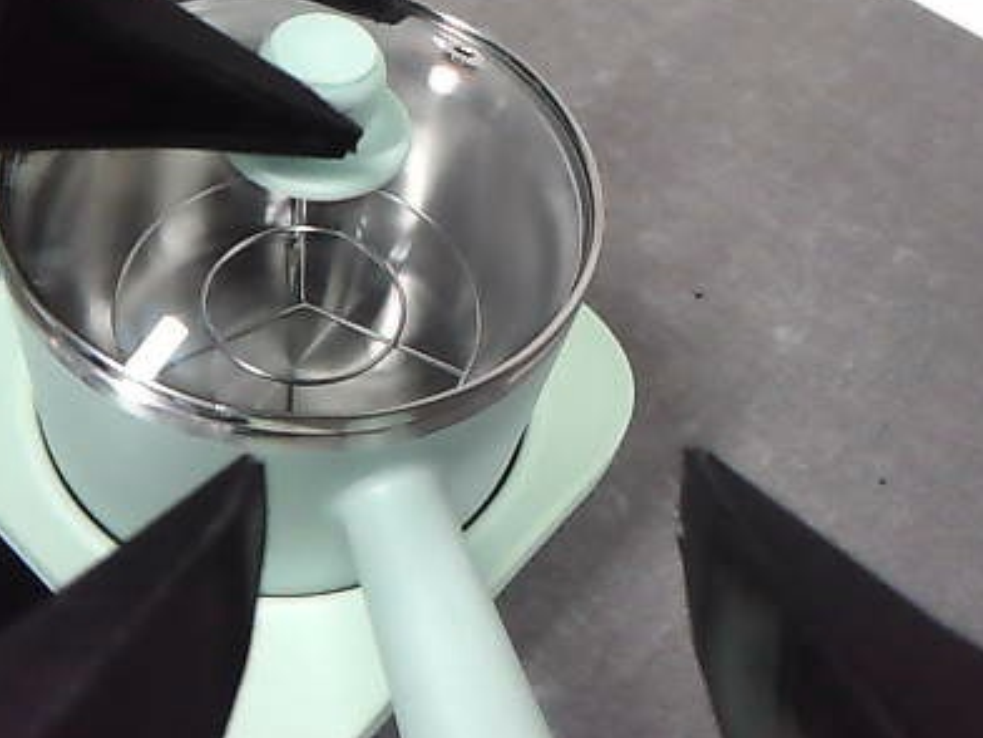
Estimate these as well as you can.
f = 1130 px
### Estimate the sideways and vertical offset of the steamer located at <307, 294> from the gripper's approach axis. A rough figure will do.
You'd move 0.05 metres to the left and 0.07 metres down.

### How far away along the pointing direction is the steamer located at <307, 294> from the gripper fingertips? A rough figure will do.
Close to 0.21 metres.

